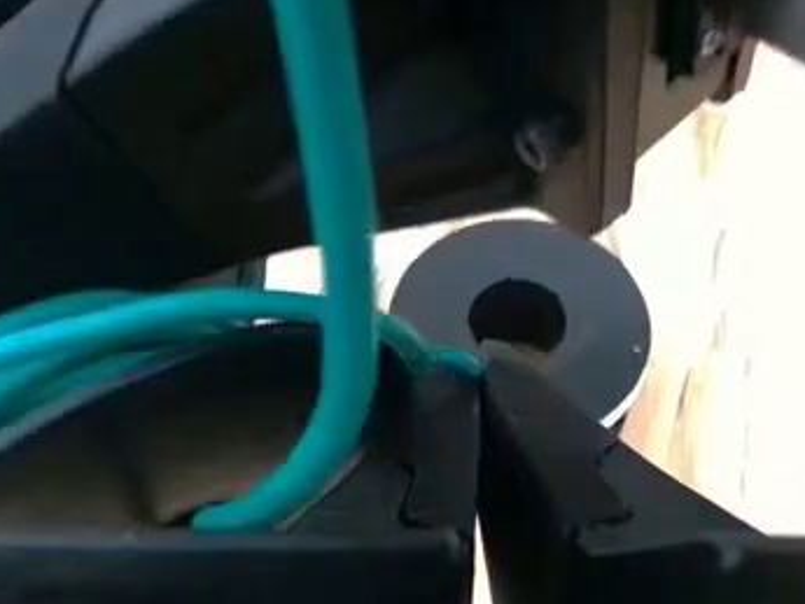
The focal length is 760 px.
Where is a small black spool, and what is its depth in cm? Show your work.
Pixel: (516, 283)
Edges: (428, 251), (646, 357)
Span in pixels = sqrt((646 - 428)^2 + (357 - 251)^2) = 242 px
True span: about 6.4 cm
Distance from the camera = focal length * true span / span in pixels = 760 * 6.4 / 242 = 20.1 cm
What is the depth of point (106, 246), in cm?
6.5
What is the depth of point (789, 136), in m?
0.270
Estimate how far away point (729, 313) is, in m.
0.230
